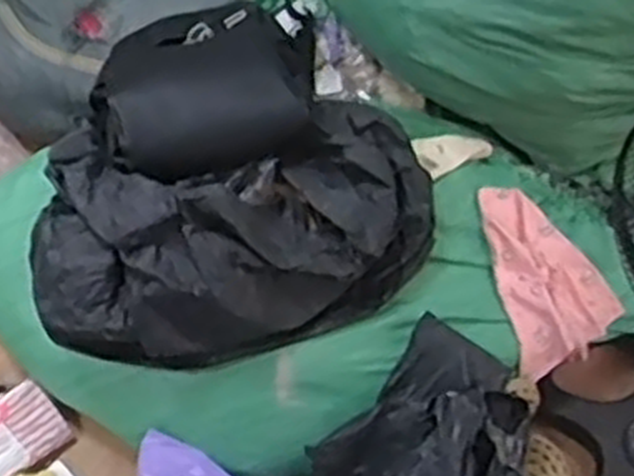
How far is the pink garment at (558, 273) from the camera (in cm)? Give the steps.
Opposite edges: (484, 187), (538, 380)
Actual span ≈ 33.0 cm
Apparent span = √((538 − 484)² + (380 − 187)²) = 200 px
Focal length ≈ 970 px
Depth = focal length × actual span ÷ apparent span = 970 × 33.0 ÷ 200 = 160.1 cm
